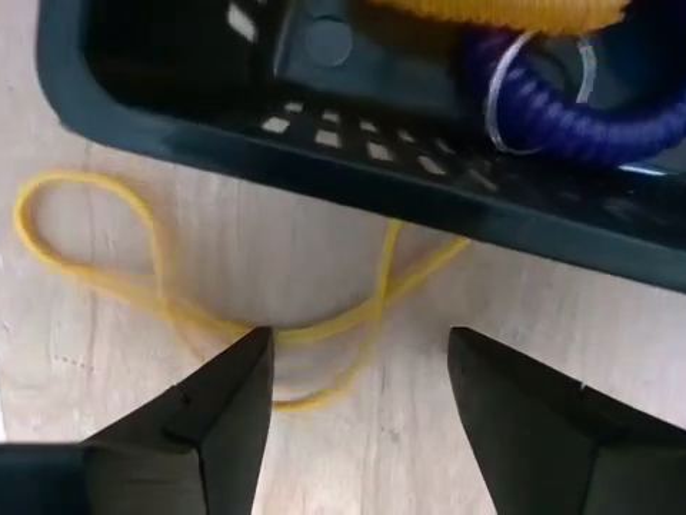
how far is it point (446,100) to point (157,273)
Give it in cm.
Best guess: 7.3 centimeters.

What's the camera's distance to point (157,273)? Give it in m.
Its depth is about 0.104 meters.

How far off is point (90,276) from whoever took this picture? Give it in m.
0.103 meters.

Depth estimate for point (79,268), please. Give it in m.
It's 0.102 meters away.

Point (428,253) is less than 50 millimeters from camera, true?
no

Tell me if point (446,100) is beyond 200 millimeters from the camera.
no

